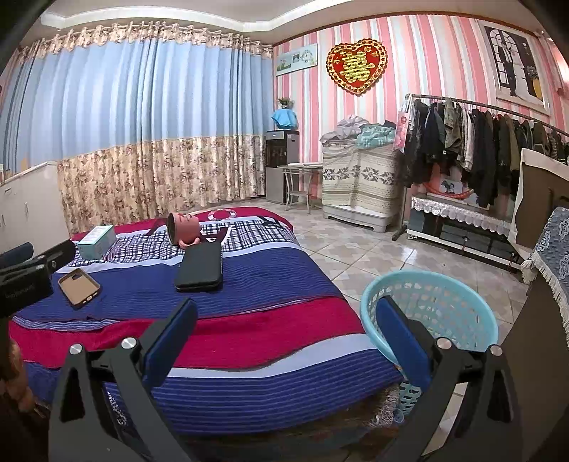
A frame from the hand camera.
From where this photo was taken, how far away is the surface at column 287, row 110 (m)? ~2.69 m
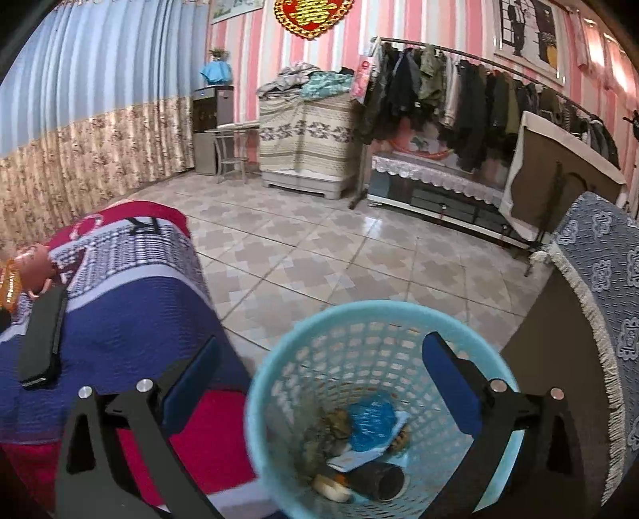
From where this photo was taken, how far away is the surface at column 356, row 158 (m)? ~1.87 m
